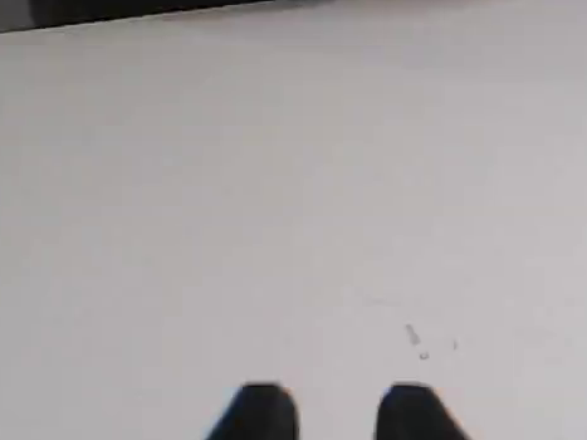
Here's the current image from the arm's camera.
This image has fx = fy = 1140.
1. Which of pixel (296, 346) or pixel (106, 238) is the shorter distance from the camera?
pixel (296, 346)
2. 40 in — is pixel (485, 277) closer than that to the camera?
Yes
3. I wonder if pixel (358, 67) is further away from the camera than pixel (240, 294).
Yes
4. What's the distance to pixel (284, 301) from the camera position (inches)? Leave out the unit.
16.8
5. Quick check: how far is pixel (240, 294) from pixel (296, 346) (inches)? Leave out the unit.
1.5
